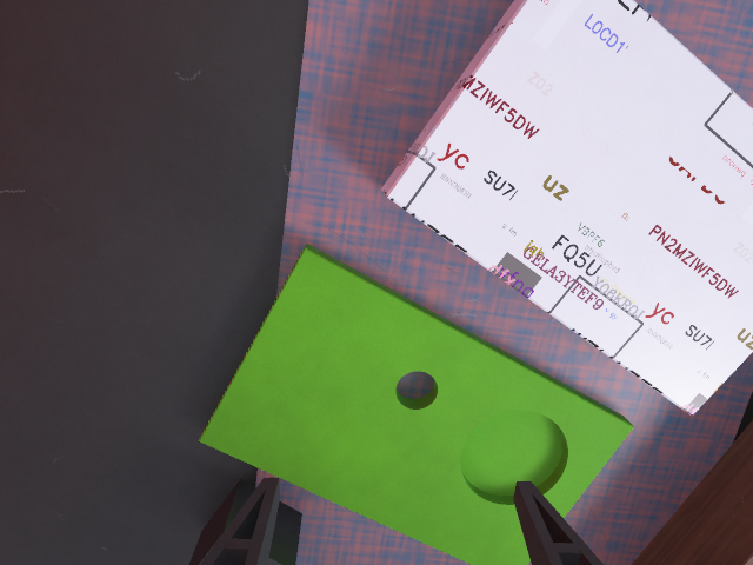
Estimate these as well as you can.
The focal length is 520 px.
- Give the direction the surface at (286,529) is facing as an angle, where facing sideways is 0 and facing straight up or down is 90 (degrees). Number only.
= 0
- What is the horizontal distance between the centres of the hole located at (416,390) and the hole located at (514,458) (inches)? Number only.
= 2
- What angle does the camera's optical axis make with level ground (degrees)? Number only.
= 74
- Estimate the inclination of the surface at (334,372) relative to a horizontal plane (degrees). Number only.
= 0
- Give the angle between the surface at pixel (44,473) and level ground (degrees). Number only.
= 0
